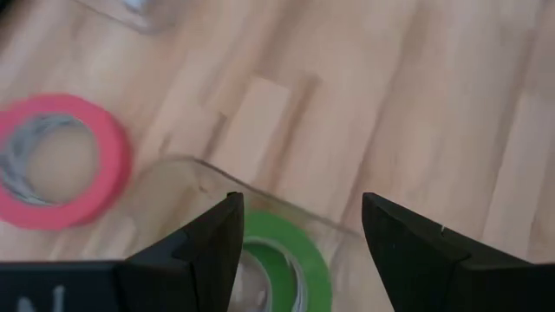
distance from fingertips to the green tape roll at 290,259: 4.6in
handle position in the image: not in view
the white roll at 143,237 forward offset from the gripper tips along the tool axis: no white roll visible
